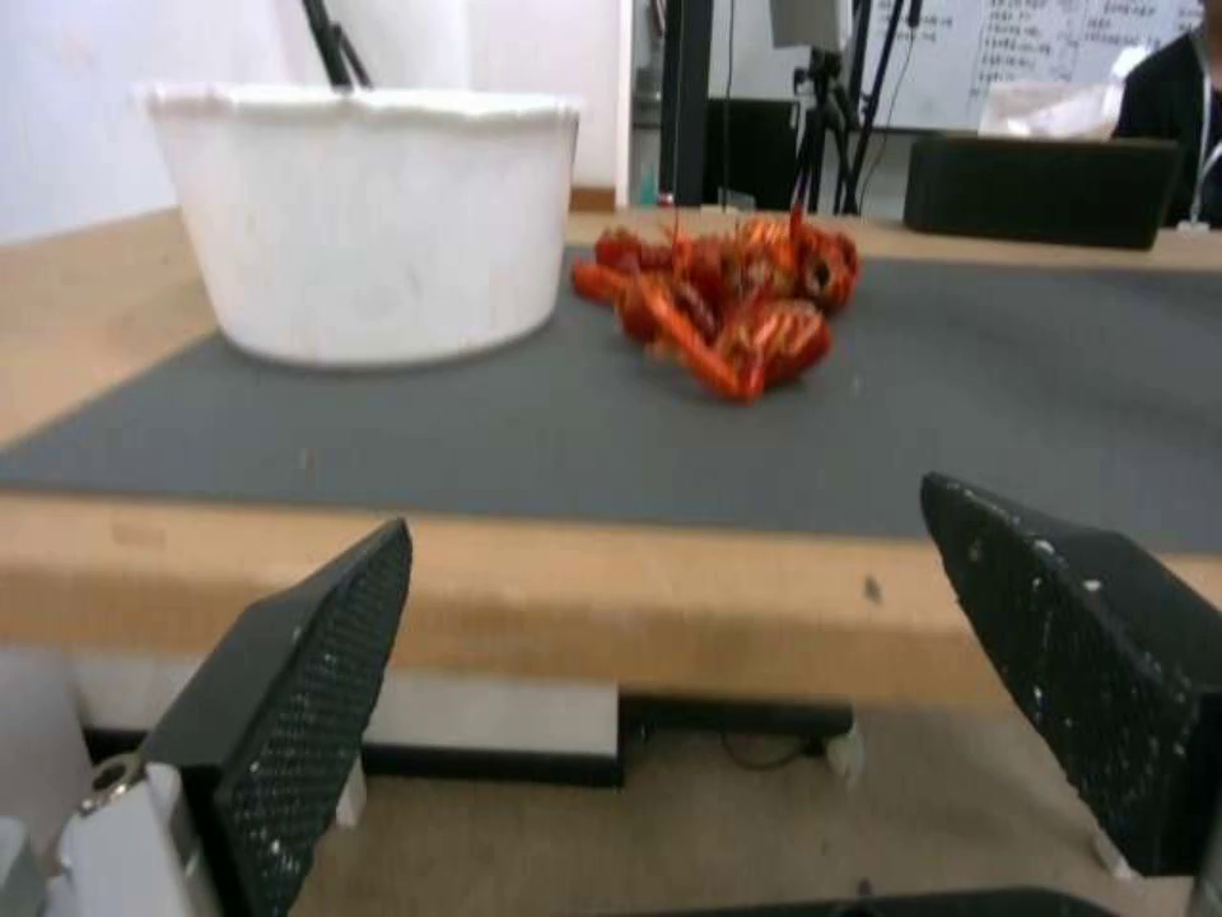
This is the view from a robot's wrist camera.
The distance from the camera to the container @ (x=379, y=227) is 26.0 centimetres.
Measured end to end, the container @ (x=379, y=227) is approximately 17.9 centimetres.
